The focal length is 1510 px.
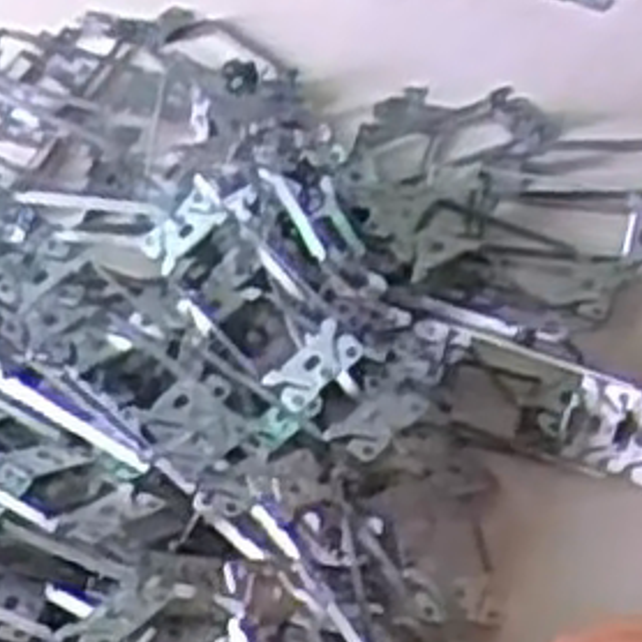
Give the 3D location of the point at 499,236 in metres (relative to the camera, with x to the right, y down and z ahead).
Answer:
(0.073, -0.034, 0.622)

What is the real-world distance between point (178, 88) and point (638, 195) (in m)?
0.218

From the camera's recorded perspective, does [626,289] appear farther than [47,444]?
Yes

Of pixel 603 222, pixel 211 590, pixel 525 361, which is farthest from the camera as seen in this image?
pixel 603 222

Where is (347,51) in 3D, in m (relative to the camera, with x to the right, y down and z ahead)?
(0.013, -0.130, 0.741)

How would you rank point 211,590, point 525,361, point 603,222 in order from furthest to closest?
1. point 603,222
2. point 525,361
3. point 211,590

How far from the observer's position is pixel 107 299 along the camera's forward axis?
58.3 cm

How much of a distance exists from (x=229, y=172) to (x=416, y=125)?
11.6 centimetres

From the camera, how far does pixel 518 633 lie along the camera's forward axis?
1.665 feet

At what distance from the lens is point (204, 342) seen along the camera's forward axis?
0.556 metres

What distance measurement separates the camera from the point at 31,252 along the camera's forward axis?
59.4 cm

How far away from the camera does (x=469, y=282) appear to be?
60.0 cm

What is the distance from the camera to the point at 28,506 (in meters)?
0.518

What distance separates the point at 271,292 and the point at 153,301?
46 mm

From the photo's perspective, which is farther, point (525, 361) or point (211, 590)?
point (525, 361)

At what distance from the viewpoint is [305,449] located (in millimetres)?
529

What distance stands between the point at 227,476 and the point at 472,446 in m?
0.096

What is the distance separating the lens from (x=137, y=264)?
1.967 ft

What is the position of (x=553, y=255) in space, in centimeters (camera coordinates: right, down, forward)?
(9.5, -2.7, 62.1)

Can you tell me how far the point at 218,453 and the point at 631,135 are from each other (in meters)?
0.256

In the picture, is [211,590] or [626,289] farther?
[626,289]

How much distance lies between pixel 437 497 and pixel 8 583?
0.152 m

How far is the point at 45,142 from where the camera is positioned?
28.57 inches
